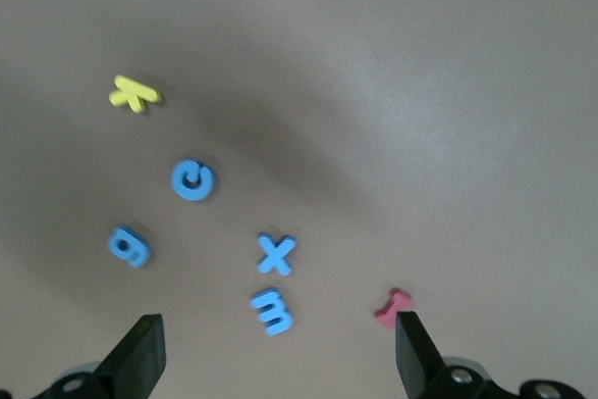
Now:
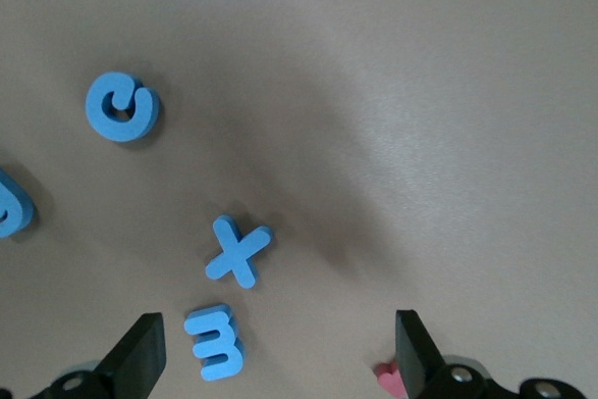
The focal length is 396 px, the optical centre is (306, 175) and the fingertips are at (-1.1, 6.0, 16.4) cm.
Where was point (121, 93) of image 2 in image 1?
[191, 172]
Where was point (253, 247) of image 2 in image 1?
[285, 250]
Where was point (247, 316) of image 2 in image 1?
[289, 292]
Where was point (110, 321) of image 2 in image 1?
[205, 308]
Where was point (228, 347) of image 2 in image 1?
[281, 313]
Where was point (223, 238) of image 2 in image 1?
[266, 247]
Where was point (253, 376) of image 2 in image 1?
[299, 328]
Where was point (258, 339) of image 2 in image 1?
[299, 305]
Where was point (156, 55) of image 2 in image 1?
[208, 145]
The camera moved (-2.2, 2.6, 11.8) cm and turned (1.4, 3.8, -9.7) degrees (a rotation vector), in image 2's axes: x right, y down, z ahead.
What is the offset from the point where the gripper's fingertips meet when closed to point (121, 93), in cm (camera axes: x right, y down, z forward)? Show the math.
In image 1: (191, 172)
Lens distortion: small
With the camera's turn undone = (191, 172) rotated by (-1.4, -3.8, 9.7) degrees = (163, 160)
Parallax in y = 160 - 93 = 67 px
Pixels from centre = 160 - 175 = -15 px
Depth = (focal length · move down - pixels from centre · move ahead) / parallax = (396 · 2.6 - (-15) · 11.8) / 67 = (1029.6 - (-177)) / 67 = 1206.6 / 67 = 18.0 cm
Right of the camera = (x - centre x) · depth / focal length = (121 - 306) · 18.0 / 396 = -8.4 cm
Down from the camera = (y - centre y) · depth / focal length = (93 - 175) · 18.0 / 396 = -3.7 cm
Offset = (right, down, depth) - fingertips = (-8.4, -3.7, 18.0) - (-1.1, 6.0, 16.4) = (-7.3, -9.7, 1.6) cm
Would the fingertips close on that exact spot? no
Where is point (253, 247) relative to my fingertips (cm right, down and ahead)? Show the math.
In image 1: (285, 250)
Lens distortion: small
With the camera's turn undone = (285, 250) rotated by (-1.4, -3.8, 9.7) degrees = (245, 254)
Parallax in x = 245 - 253 = -8 px, too small to triangulate
Estimated depth ≈ 19.0 cm
Right of the camera = (x - centre x) · depth / focal length = (253 - 306) · 19.0 / 396 = -2.5 cm
Down from the camera = (y - centre y) · depth / focal length = (247 - 175) · 19.0 / 396 = 3.5 cm
Offset = (right, down, depth) - fingertips = (-2.5, 3.5, 19.0) - (-1.1, 6.0, 16.4) = (-1.4, -2.5, 2.6) cm
Would the fingertips close on that exact spot? no
